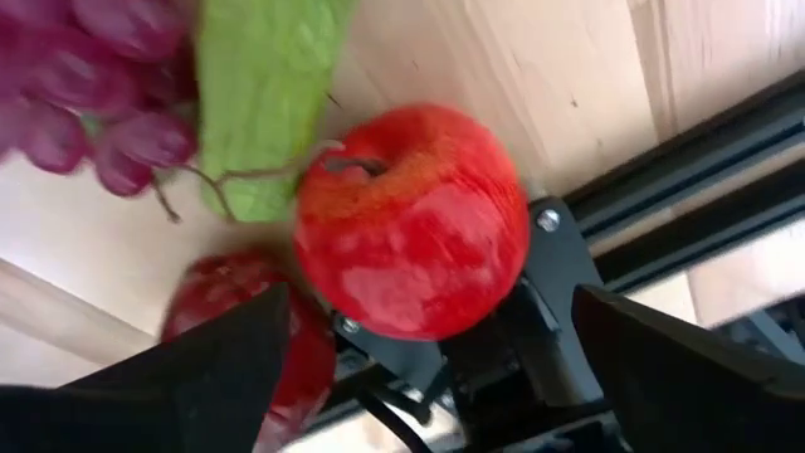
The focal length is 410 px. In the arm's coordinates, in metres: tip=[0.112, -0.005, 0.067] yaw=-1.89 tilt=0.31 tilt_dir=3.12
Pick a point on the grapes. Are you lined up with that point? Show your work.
Grapes: pixel (87, 102)
Going straight down, the gripper lands at: (433, 273)
Error right in the image ≈ -0.084 m
Error up in the image ≈ 0.046 m
Image right, in the arm's axes = (cos(yaw), sin(yaw)) = (cos(-1.89), sin(-1.89)) = (-0.314, -0.949)
Image up, in the arm's axes = (-sin(yaw), cos(yaw)) = (0.949, -0.314)
Move = error right × image right + error up × image up = -0.084 × (-0.314, -0.949) + 0.046 × (0.949, -0.314) = (0.070, 0.065) m
New position = tip + move = (0.112, -0.005) + (0.070, 0.065) = (0.182, 0.060) m
Length of the move = √(0.070² + 0.065²) = 0.096 m
Lined up (within 0.02 m)? 0.096 ≥ 0.02, so no
